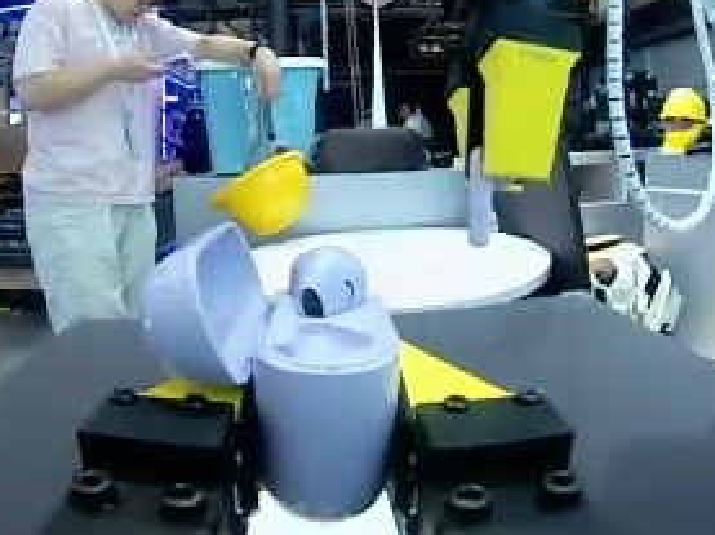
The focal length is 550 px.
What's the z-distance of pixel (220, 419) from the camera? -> Pixel (220, 419) sits about 8.4 cm away.
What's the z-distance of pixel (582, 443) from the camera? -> Pixel (582, 443) sits about 35.6 cm away.
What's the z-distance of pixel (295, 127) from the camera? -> Pixel (295, 127) sits about 137.5 cm away.
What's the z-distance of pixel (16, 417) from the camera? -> Pixel (16, 417) sits about 38.1 cm away.
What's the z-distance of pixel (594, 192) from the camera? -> Pixel (594, 192) sits about 261.5 cm away.
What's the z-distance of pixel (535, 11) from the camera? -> Pixel (535, 11) sits about 13.9 cm away.
